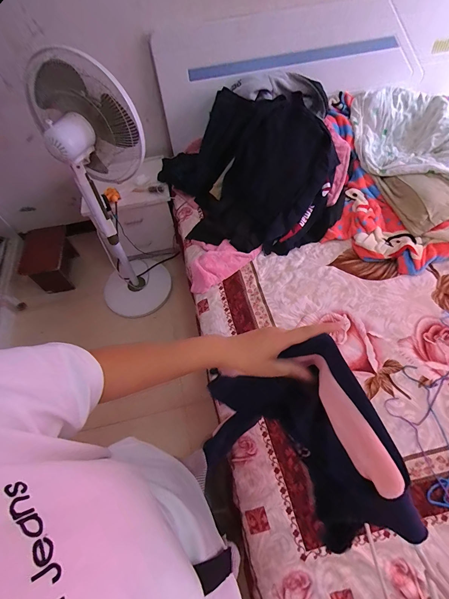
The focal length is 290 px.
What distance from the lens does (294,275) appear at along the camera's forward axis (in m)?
1.241

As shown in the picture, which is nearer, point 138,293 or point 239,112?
point 239,112

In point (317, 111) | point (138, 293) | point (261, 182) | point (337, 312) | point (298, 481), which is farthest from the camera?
point (138, 293)

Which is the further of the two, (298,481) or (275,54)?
(275,54)

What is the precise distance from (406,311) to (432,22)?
4.955ft

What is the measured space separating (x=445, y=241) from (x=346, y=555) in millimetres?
1187

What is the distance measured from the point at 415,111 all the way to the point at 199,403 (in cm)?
192.2

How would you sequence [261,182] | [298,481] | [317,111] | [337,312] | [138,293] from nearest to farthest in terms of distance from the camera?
[298,481], [337,312], [261,182], [317,111], [138,293]

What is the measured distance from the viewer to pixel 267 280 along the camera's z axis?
123.6cm

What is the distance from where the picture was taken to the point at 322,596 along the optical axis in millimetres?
736

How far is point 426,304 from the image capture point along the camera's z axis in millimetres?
1140

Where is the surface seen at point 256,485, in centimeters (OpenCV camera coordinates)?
(9.5, 55.8, 87.5)

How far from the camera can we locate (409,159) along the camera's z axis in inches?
54.93

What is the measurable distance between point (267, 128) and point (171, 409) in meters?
1.418

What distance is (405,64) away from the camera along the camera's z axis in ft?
5.057

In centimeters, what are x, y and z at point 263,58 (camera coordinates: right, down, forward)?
(19.6, -119.5, 144.1)

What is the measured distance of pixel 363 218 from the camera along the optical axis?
128.7 centimetres

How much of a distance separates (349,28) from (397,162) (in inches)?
27.22

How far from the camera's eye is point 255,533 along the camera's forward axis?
826 millimetres

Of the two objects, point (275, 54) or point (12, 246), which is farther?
point (12, 246)

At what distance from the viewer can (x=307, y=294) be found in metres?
1.187

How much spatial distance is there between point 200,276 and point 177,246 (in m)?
0.737

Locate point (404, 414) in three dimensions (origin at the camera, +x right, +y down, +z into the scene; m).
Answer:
(0.585, 0.373, 0.943)
